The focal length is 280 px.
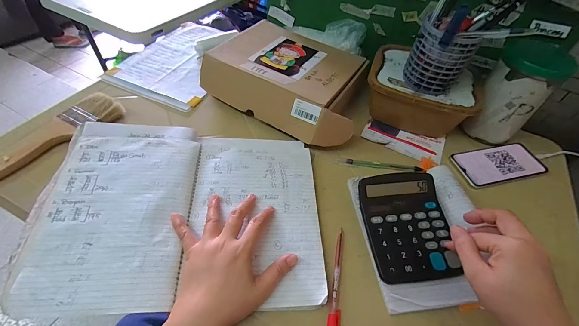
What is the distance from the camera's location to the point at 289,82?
49.3 cm

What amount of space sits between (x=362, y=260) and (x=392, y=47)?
0.417 metres

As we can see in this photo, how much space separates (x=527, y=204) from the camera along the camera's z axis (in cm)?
49.7

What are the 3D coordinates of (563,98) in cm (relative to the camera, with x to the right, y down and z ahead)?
(129.2, -30.3, 133.0)

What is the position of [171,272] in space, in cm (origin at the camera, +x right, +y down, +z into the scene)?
(-14.1, 13.0, 33.7)

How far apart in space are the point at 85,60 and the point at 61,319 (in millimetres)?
1920

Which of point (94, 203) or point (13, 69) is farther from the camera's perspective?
point (13, 69)

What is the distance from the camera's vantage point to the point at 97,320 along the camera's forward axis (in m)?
0.892

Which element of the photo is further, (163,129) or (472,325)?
(163,129)

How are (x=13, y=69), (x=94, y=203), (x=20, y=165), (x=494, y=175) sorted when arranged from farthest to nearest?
(x=13, y=69) > (x=494, y=175) > (x=20, y=165) > (x=94, y=203)

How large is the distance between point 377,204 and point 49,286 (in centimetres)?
41.2

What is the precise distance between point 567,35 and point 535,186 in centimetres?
25.3

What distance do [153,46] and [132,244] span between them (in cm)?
51.6

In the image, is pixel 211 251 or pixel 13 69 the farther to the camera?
pixel 13 69

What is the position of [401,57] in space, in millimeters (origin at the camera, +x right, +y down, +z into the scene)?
(215, -203, 544)

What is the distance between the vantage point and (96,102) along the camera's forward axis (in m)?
0.495

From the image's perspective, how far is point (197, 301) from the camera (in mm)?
289

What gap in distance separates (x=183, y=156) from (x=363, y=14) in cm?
47.3

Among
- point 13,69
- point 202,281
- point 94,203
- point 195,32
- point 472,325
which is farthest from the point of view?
point 13,69

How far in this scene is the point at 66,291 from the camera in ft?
1.034

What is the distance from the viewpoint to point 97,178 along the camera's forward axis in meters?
0.396

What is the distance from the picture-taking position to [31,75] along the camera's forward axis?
5.329 feet

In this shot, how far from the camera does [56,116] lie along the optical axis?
18.78 inches
